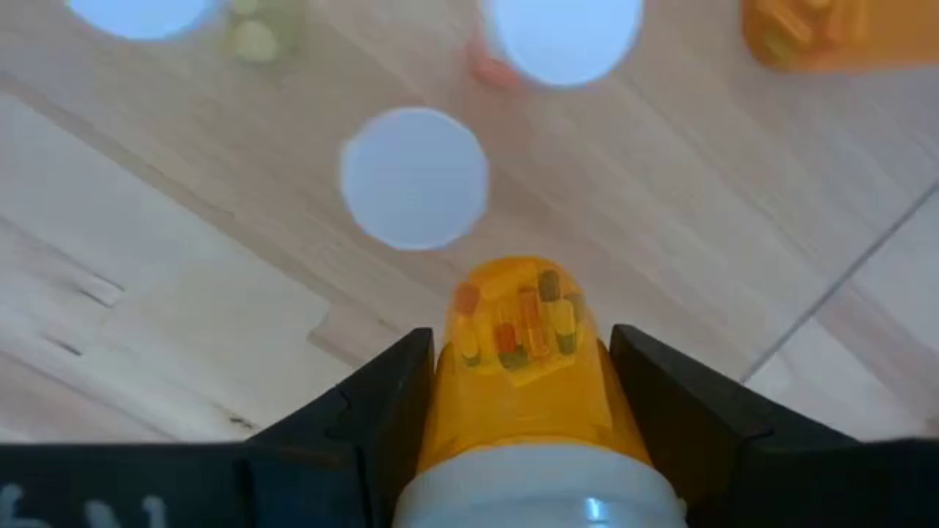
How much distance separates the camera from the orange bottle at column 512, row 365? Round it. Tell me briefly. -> 3 inches, roughly.
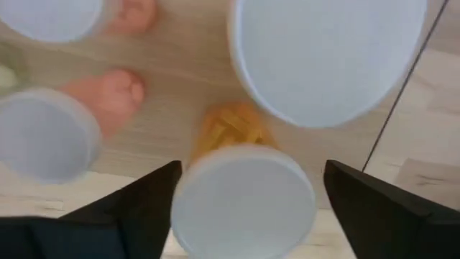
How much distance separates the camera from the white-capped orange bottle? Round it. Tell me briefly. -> 3 inches, roughly.
